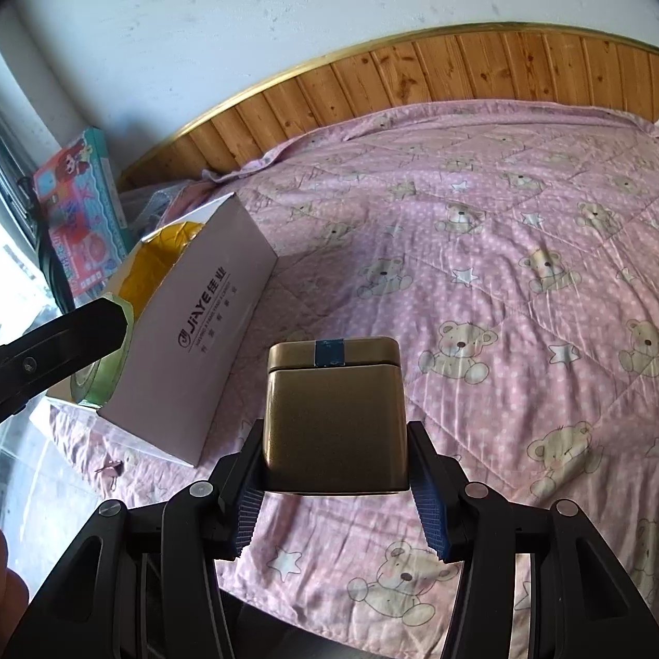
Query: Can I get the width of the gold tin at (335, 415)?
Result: approximately 45 mm
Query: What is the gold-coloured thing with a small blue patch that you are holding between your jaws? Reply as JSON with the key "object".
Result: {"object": "small lidded tin"}
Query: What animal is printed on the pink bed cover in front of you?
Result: Teddy bears
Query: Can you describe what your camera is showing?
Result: Your black gripper holds a small gold tin above a bed with a pink patterned cover, with an open white box to the left and a curved wooden headboard behind.
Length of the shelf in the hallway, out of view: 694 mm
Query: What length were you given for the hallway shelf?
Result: 694 mm
